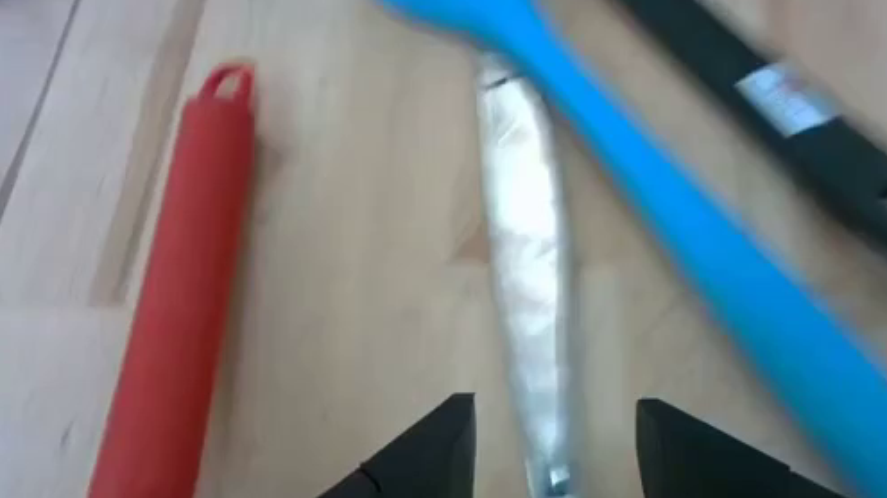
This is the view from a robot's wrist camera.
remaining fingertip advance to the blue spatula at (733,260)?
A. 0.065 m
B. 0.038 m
B.
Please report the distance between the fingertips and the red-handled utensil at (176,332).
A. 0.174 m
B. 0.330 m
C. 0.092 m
C.
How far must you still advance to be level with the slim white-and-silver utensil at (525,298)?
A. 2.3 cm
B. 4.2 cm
B.
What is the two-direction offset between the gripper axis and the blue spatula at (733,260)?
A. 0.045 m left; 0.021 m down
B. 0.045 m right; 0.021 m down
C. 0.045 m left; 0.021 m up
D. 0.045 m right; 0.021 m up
D.
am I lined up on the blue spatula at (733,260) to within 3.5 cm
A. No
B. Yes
A.
